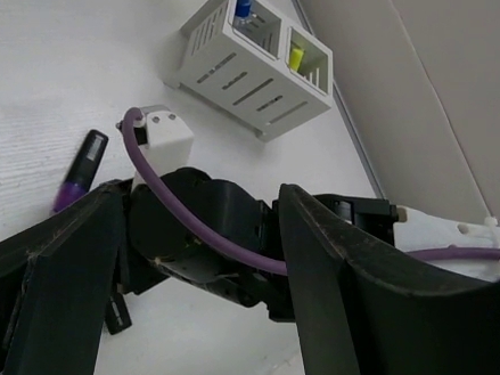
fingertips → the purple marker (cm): 34.7
